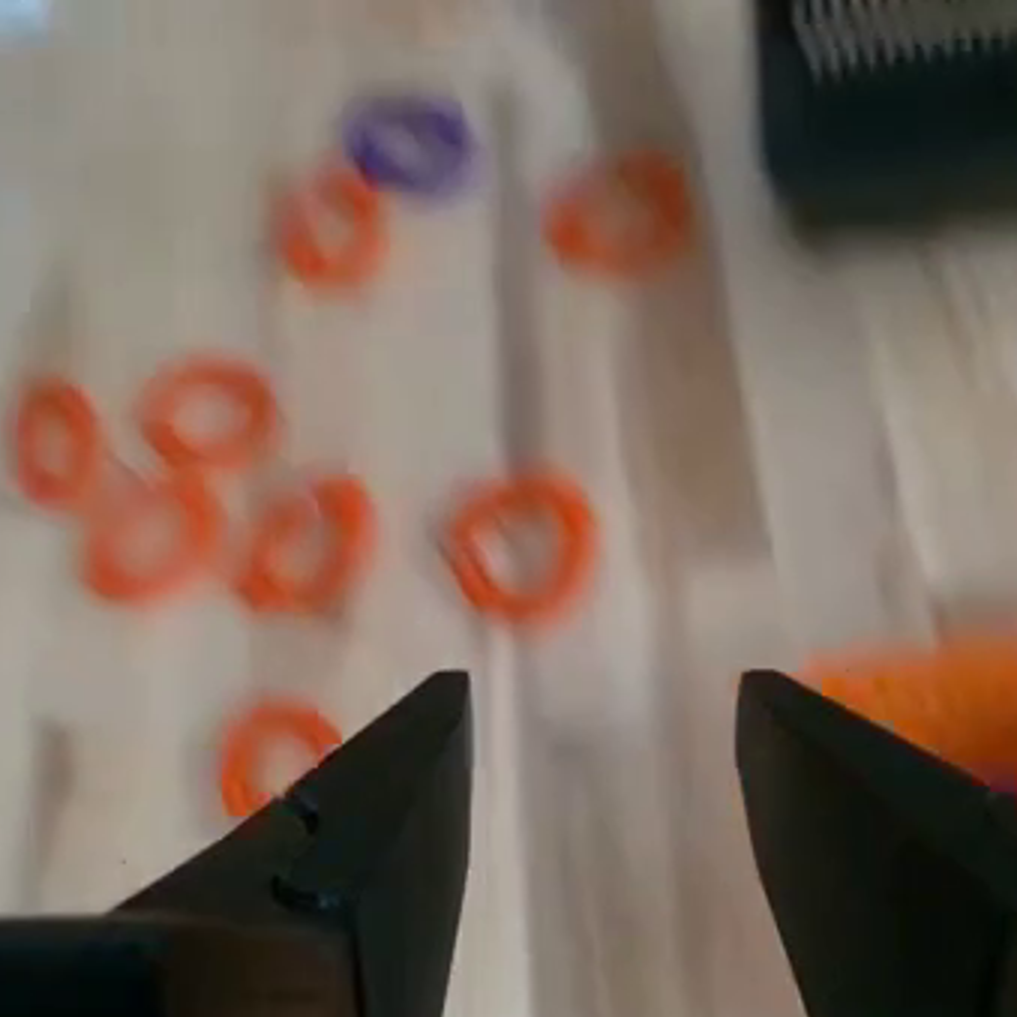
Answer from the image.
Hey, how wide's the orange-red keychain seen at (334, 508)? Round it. Approx. 5 cm
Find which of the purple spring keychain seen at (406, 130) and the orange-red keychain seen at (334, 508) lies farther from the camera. The purple spring keychain
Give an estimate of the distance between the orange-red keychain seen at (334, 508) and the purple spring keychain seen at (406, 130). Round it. Approx. 18 cm
